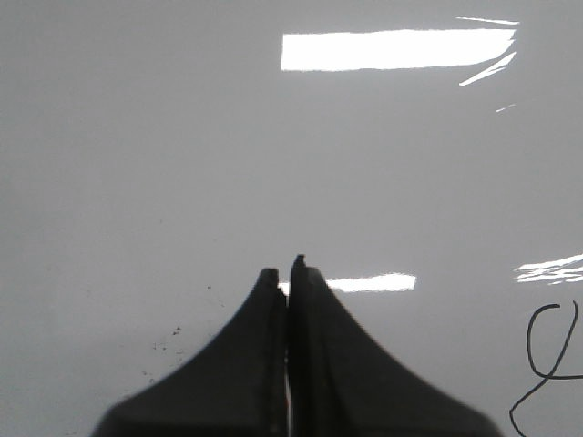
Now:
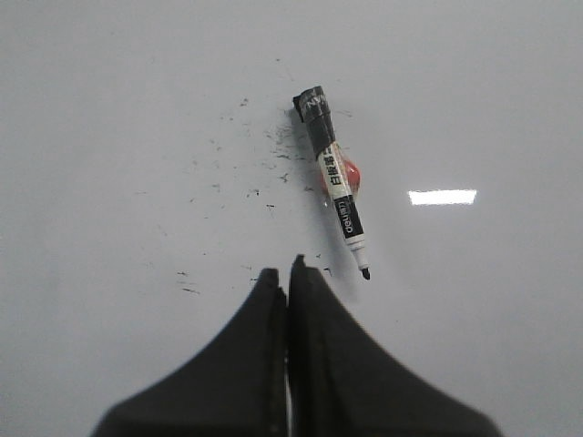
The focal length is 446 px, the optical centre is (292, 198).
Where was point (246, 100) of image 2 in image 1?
[179, 329]
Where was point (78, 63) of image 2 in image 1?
[13, 300]
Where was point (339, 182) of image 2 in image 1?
hidden
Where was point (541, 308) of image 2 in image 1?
out of view
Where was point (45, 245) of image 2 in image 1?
out of view
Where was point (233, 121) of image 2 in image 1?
[166, 351]
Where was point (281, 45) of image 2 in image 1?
[211, 273]
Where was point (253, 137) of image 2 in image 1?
hidden
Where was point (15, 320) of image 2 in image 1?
out of view
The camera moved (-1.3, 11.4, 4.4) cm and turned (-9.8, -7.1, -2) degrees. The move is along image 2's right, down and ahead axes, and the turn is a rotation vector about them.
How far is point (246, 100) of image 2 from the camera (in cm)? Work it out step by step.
In image 1: (179, 329)
Lens distortion: small
With the camera's turn undone = (179, 329) rotated by (9.8, 7.1, 2) degrees = (236, 244)
Parallax in y = 244 - 100 = 144 px
Pixels from centre = 244 - 198 = 46 px
Depth = (focal length × move down - pixels from centre × move ahead) / parallax = (446 × 11.4 - 46 × 4.4) / 144 = (5084.4 - 202.4) / 144 = 4882 / 144 = 33.9 cm
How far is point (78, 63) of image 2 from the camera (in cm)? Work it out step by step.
In image 1: (13, 300)
Lens distortion: small
With the camera's turn undone = (13, 300) rotated by (9.8, 7.1, 2) degrees = (88, 210)
Parallax in y = 210 - 63 = 147 px
Pixels from centre = 210 - 198 = 12 px
Depth = (focal length × move down - pixels from centre × move ahead) / parallax = (446 × 11.4 - 12 × 4.4) / 147 = (5084.4 - 52.8) / 147 = 5031.6 / 147 = 34.2 cm
